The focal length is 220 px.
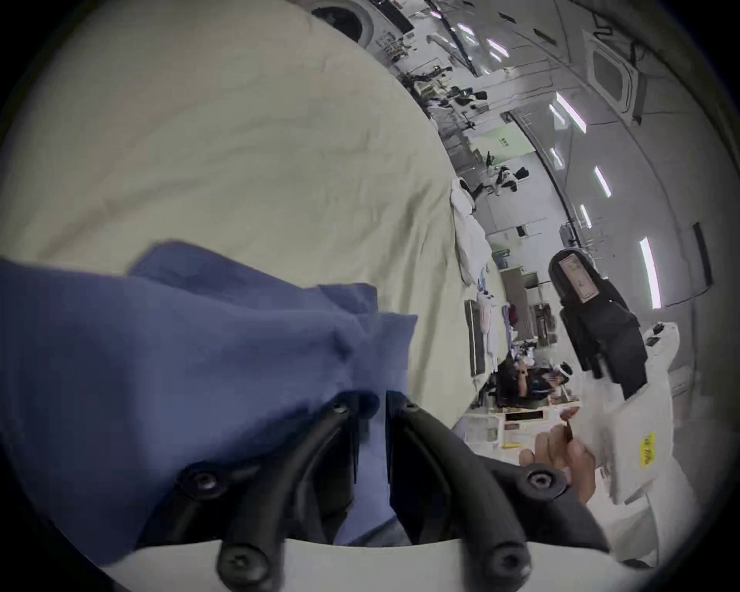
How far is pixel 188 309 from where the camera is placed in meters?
0.07

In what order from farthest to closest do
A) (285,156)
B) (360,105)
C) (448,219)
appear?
(448,219), (360,105), (285,156)

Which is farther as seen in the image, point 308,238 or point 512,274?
point 512,274

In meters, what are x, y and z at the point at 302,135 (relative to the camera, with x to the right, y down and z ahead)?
(-0.060, -0.142, 0.153)

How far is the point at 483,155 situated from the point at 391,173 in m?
5.16

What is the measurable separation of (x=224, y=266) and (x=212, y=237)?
0.02 m

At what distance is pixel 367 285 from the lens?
183 millimetres

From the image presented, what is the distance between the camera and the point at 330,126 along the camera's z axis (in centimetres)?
18.6

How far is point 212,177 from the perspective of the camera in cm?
9.3

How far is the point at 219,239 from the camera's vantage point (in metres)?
0.10

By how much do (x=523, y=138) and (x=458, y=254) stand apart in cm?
545.4

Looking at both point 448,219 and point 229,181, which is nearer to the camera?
point 229,181

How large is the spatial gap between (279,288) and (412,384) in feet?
0.59

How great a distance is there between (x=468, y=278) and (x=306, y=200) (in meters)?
0.38

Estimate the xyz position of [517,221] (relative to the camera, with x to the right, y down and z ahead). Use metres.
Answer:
(3.244, -1.647, 3.955)

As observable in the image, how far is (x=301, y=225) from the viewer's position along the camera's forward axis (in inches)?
5.60

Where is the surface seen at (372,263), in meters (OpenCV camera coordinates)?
(0.002, -0.031, 0.198)

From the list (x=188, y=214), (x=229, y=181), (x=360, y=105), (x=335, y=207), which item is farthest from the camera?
(x=360, y=105)

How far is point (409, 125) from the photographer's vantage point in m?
0.42

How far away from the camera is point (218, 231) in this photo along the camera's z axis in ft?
0.31

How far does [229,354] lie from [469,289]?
1.558 feet

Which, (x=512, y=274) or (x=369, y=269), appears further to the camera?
(x=512, y=274)

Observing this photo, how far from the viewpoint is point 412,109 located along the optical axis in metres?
0.53
